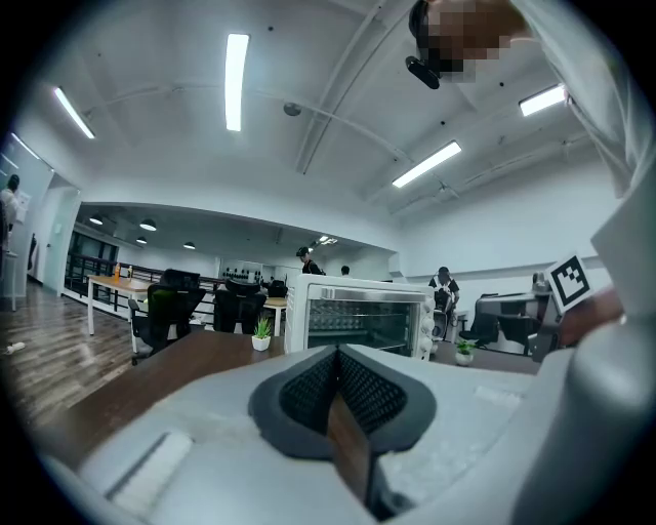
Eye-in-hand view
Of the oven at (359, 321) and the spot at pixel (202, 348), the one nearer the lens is the spot at pixel (202, 348).
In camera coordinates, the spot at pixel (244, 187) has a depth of 8.0 ft.
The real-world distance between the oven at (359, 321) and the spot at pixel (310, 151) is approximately 9.6 ft.
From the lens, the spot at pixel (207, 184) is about 7.1 ft away.
